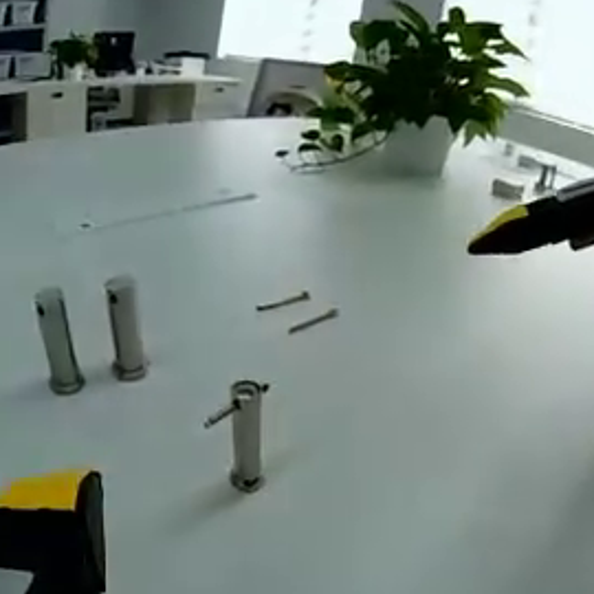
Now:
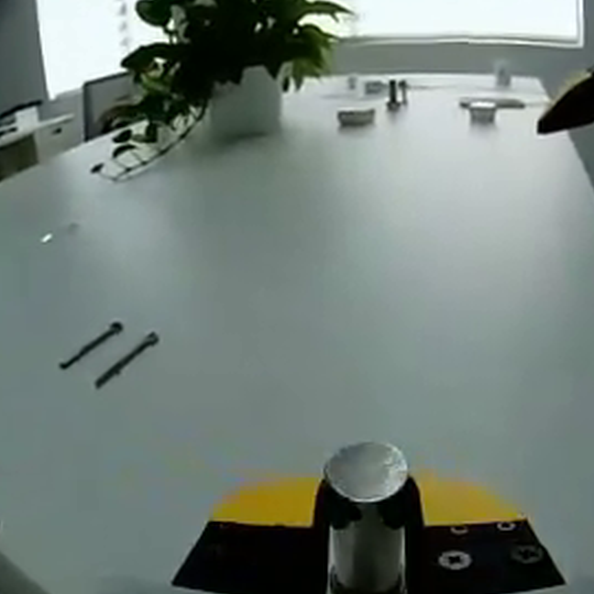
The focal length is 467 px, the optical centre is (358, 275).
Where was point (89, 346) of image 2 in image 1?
[283, 302]
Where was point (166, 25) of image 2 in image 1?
[369, 49]
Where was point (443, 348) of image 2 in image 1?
[533, 391]
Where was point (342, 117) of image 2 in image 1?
[495, 185]
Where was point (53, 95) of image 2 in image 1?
[222, 54]
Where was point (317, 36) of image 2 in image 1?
[496, 105]
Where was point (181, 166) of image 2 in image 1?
[351, 178]
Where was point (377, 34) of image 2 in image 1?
[541, 109]
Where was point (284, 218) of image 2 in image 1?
[439, 260]
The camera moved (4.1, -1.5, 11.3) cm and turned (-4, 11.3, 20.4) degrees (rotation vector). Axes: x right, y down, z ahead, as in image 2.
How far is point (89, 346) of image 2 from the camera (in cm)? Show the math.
Match in image 1: (283, 302)
Lens distortion: too large to triangulate
Estimated depth: about 26.4 cm
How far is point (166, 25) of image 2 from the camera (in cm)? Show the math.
Match in image 1: (369, 49)
Lens distortion: too large to triangulate
Estimated depth: about 74.1 cm
